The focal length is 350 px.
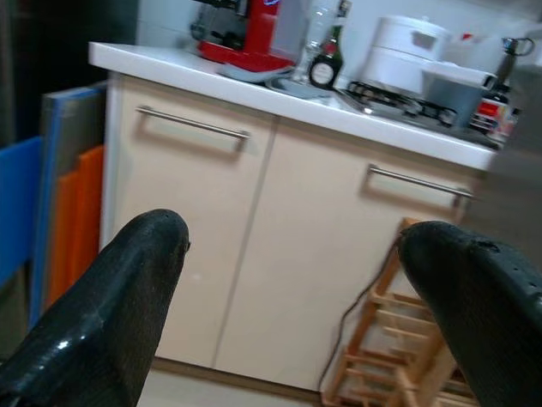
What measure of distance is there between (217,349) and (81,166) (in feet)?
1.726

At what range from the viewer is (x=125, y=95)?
60.2 centimetres

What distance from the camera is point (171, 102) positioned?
0.602 metres

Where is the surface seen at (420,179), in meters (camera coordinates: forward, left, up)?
(0.637, -0.276, 0.043)

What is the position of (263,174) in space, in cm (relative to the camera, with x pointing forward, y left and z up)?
(65.5, 1.3, 5.4)

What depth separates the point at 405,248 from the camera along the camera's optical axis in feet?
0.335

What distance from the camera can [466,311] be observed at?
3.02 inches

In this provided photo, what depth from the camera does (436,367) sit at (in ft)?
1.561

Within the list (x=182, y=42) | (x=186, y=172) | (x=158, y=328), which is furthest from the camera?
(x=182, y=42)

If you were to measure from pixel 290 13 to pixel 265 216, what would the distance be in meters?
0.526

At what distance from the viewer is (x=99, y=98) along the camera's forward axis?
631 millimetres

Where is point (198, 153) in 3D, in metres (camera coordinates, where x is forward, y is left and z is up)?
(0.642, 0.134, 0.093)

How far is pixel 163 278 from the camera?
0.278 feet

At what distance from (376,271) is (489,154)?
12.18 inches

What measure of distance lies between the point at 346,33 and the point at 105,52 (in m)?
0.761

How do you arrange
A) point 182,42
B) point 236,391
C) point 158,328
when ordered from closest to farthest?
point 158,328
point 236,391
point 182,42

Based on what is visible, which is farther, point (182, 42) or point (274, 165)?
point (182, 42)

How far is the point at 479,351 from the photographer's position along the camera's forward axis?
0.074 m

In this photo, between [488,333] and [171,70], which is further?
[171,70]

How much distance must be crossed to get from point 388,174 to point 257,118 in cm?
25.5

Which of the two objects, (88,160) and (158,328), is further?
(88,160)

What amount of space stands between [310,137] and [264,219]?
18.6 centimetres

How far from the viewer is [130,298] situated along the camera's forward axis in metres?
0.065
